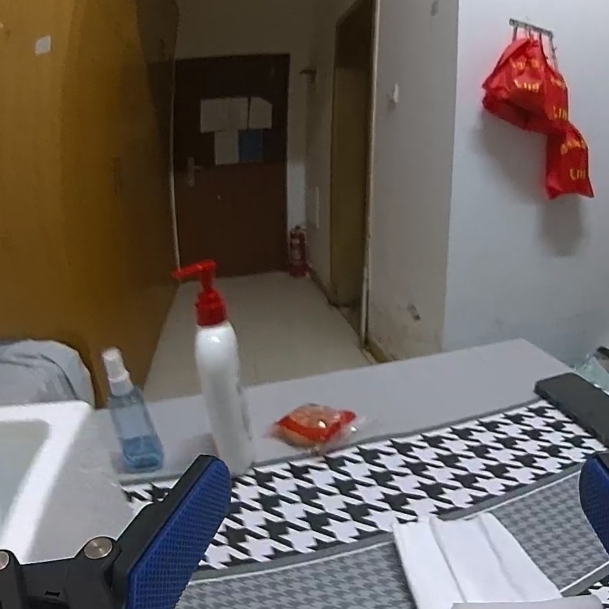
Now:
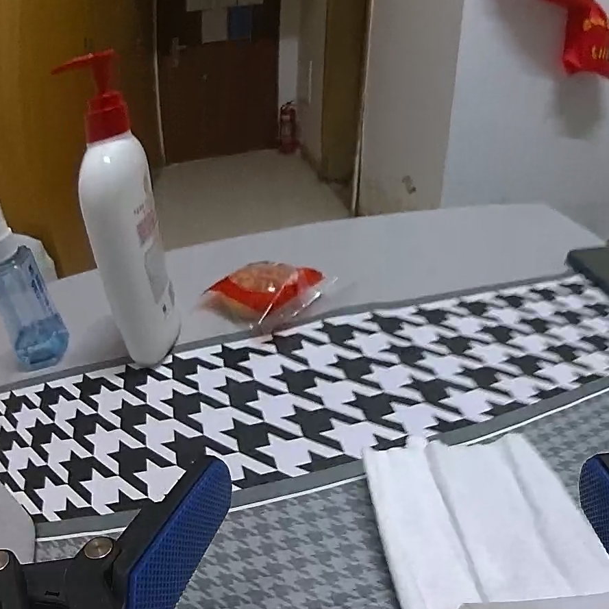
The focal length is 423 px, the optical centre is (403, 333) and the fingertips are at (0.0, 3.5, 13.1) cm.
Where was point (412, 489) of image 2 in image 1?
[422, 546]
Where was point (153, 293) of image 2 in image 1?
[244, 429]
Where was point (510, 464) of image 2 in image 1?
[483, 530]
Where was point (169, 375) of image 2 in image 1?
[253, 483]
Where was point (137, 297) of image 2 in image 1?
[235, 432]
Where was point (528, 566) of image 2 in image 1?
[495, 586]
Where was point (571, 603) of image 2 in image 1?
[521, 605]
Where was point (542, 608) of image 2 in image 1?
[504, 607]
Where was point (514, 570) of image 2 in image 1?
[485, 589]
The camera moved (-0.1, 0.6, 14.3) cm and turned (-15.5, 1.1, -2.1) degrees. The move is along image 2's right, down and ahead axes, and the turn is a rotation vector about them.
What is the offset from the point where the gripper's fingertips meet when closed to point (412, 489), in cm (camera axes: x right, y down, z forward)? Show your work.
Same point in image 1: (422, 546)
Lens distortion: too large to triangulate
Depth by eye ≈ 18.2 cm
Right of the camera ≈ 0.4 cm
Down from the camera ≈ 7.0 cm
Offset = (right, down, depth) − fingertips = (0.4, 7.0, 18.2) − (0.0, 3.5, 13.1) = (0.4, 3.5, 5.1) cm
Would the fingertips close on that exact spot? no
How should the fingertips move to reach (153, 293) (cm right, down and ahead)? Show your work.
Same point in image 1: (244, 429)
Lens distortion: too large to triangulate
Depth by eye ≈ 22.9 cm
Right of the camera ≈ -15.6 cm
Down from the camera ≈ -2.5 cm
Offset = (right, down, depth) − fingertips = (-15.6, -2.5, 22.9) − (0.0, 3.5, 13.1) = (-15.6, -6.0, 9.8) cm
Would the fingertips close on that exact spot? no
